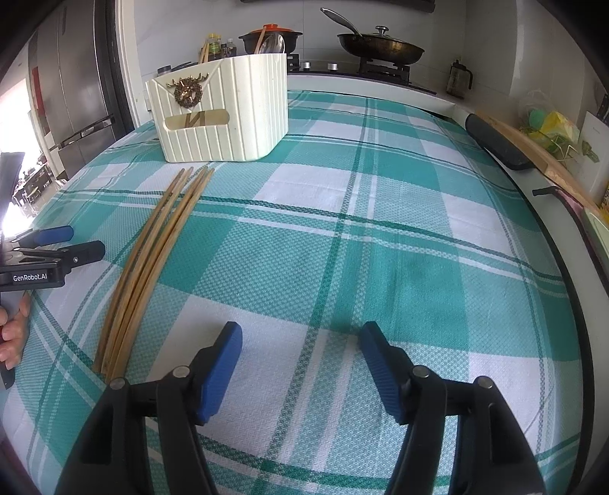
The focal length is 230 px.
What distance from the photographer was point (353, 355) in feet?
0.372

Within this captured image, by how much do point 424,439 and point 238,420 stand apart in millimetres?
85

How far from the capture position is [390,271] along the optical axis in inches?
5.80

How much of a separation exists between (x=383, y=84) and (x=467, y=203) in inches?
18.74

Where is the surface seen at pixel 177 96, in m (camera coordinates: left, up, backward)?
(0.136, 0.185, -0.183)

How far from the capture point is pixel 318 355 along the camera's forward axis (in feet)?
0.375

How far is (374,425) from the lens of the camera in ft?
0.292

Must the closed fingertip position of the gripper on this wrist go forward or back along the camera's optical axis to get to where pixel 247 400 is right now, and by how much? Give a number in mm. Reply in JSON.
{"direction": "back", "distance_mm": 31}

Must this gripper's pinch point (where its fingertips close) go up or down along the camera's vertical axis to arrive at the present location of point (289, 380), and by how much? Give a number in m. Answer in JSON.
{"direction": "down", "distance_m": 0.022}

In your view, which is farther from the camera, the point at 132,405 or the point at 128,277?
the point at 128,277

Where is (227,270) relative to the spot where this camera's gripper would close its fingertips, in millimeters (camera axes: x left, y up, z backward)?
(49, 31, -20)

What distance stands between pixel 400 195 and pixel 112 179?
0.400 meters

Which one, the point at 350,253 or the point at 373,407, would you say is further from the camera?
the point at 350,253

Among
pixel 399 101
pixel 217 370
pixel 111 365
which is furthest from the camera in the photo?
pixel 399 101

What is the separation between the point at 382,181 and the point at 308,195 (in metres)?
0.082

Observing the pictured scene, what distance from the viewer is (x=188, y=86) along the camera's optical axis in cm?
17.3

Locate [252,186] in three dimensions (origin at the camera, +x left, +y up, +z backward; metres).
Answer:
(0.045, 0.074, -0.213)

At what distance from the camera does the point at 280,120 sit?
0.858ft

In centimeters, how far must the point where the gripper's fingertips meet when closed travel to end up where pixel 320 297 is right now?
2.1

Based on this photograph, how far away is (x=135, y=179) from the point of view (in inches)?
9.66

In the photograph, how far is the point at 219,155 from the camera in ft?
0.798

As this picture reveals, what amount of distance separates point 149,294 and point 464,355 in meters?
0.204

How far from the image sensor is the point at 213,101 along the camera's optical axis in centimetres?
18.8

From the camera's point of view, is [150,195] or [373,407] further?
[150,195]

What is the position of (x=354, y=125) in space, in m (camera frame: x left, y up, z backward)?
(-0.091, 0.231, -0.336)

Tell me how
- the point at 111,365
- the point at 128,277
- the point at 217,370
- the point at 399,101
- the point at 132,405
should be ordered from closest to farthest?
the point at 132,405
the point at 217,370
the point at 111,365
the point at 128,277
the point at 399,101
